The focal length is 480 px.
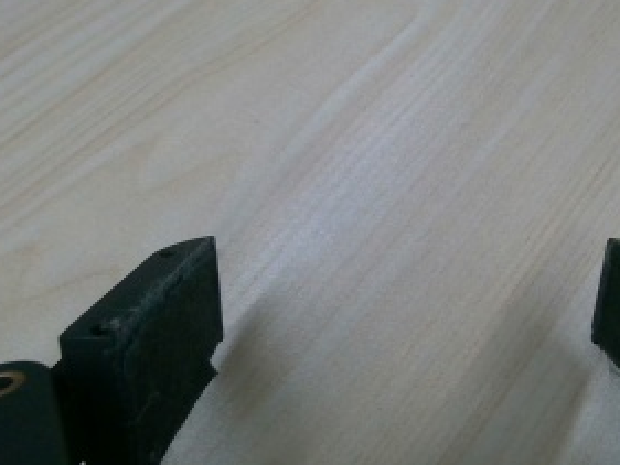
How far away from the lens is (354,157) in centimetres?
13.1

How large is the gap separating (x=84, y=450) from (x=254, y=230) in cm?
6.7

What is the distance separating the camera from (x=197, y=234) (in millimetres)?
126

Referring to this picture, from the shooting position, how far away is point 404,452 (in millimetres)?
100

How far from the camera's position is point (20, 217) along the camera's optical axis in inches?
5.29

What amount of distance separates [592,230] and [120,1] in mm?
161

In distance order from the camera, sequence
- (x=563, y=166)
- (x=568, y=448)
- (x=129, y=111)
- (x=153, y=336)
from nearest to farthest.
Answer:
1. (x=153, y=336)
2. (x=568, y=448)
3. (x=563, y=166)
4. (x=129, y=111)

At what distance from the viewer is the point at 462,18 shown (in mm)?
147

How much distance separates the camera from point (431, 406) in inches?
4.06

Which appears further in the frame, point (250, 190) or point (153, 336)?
point (250, 190)

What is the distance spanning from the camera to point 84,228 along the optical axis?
131mm

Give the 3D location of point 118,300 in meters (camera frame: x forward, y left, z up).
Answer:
(0.072, 0.027, -0.010)

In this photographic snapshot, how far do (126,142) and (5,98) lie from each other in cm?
4.2

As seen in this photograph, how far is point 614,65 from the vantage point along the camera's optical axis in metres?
0.135

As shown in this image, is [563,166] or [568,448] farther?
[563,166]

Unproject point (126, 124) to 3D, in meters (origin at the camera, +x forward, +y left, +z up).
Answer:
(0.143, 0.051, 0.031)

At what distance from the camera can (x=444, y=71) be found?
140 mm

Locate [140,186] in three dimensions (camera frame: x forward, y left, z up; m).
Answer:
(0.134, 0.045, 0.012)

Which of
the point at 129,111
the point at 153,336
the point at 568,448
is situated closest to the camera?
the point at 153,336

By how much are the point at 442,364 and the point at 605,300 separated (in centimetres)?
3.8

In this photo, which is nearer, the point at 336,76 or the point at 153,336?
the point at 153,336

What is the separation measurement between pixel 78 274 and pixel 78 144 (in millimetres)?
39

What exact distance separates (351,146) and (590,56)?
0.080 meters
